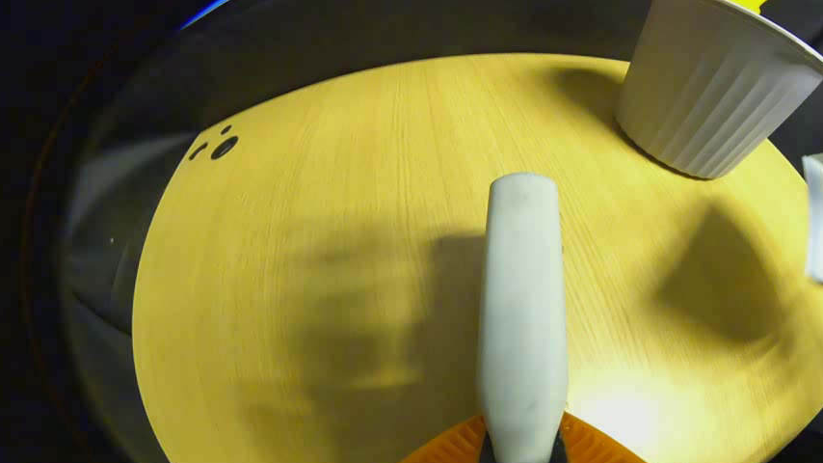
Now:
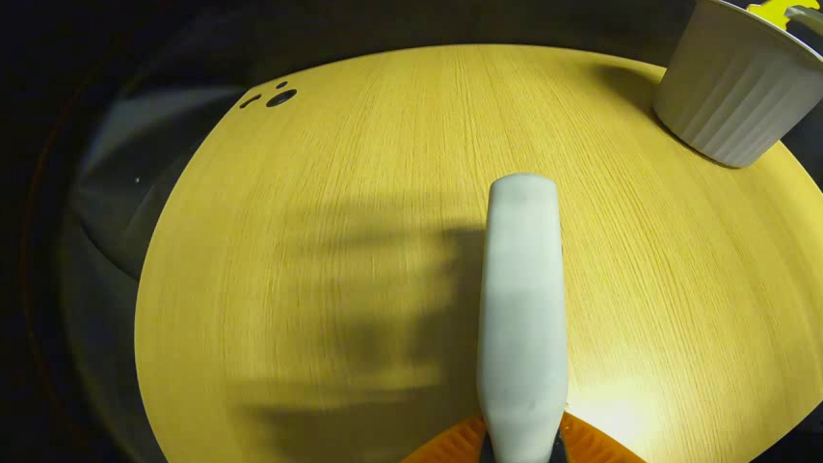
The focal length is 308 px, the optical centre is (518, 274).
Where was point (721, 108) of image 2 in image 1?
[692, 113]
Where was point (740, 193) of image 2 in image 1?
[715, 207]
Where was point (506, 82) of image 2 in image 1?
[449, 102]
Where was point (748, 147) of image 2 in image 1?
[726, 155]
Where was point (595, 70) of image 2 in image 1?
[549, 76]
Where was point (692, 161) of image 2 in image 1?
[659, 176]
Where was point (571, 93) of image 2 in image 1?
[521, 107]
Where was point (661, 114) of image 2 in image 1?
[624, 124]
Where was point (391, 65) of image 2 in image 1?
[333, 92]
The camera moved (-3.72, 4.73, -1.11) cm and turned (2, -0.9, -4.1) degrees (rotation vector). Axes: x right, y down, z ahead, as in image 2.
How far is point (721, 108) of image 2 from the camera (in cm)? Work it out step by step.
Same point in image 1: (692, 113)
Lens distortion: too large to triangulate
Depth by eye ≈ 20.9 cm
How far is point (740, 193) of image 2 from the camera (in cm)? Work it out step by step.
Same point in image 1: (715, 207)
Lens distortion: too large to triangulate
Depth by eye ≈ 25.3 cm
